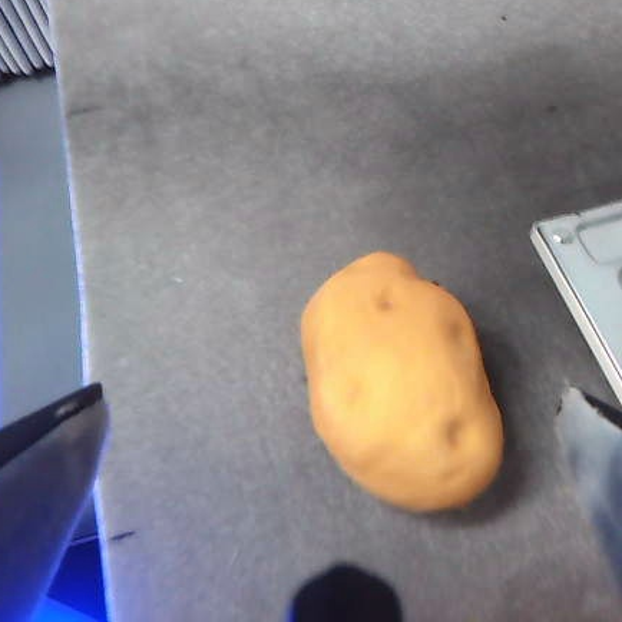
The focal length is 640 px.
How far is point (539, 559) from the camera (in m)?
0.23
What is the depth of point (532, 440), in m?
0.25
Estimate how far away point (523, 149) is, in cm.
32.1
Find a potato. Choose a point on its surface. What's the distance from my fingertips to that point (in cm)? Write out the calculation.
Where the fingertips would meet: pixel (334, 400), depth ~ 13.4 cm
Potato: pixel (404, 413), depth ~ 20.3 cm
Forward = object depth - fingertip depth = 20.3 - 13.4 = 6.9 cm
Right of the fingertips ~ 2.2 cm
Down from the fingertips ~ 1.8 cm
Distance = sqrt(forward**2 + right**2 + down**2) = sqrt(6.9**2 + 2.2**2 + 1.8**2) = 7.5 cm
